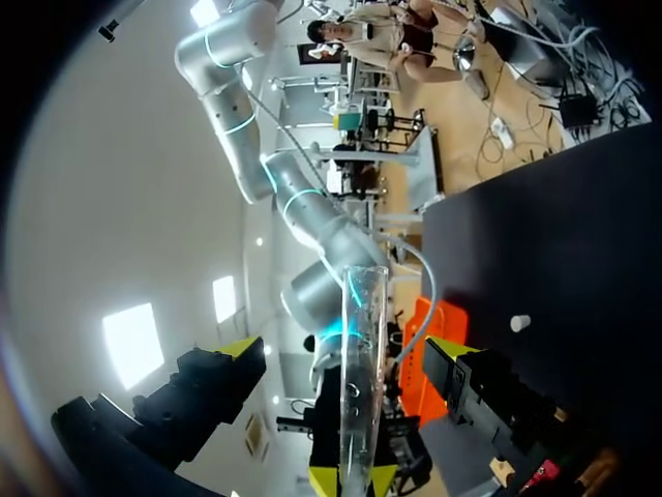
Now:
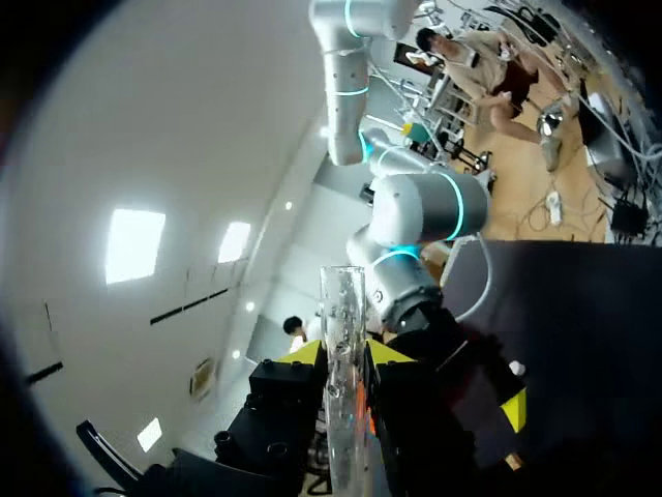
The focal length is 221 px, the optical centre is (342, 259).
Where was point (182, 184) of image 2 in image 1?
[153, 267]
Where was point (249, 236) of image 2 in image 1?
[236, 286]
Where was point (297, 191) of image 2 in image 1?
[262, 225]
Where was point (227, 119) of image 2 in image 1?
[167, 189]
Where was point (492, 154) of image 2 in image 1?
[425, 110]
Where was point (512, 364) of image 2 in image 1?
[513, 322]
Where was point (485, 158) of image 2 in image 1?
[419, 117]
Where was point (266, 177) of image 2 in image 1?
[227, 225]
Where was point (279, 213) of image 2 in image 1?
[254, 252]
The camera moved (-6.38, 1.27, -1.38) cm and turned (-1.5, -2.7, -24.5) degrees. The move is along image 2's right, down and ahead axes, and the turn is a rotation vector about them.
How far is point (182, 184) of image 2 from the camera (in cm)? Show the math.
Match in image 1: (153, 267)
Lens distortion: too large to triangulate
Depth ≈ 151.8 cm
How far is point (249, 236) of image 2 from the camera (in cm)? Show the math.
Match in image 1: (236, 286)
Lens distortion: too large to triangulate
Depth ≈ 342.0 cm
